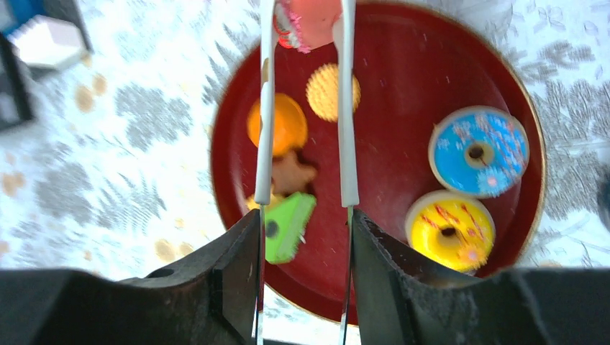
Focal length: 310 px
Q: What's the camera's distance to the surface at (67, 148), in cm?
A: Around 46.3 centimetres
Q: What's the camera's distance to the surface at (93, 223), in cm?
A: Around 47.6 centimetres
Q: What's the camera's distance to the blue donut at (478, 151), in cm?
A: Around 23.2 centimetres
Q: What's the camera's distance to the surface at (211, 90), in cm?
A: Around 34.7 centimetres
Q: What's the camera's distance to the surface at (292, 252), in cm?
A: Around 31.0 centimetres
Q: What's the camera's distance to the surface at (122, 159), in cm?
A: Around 42.3 centimetres
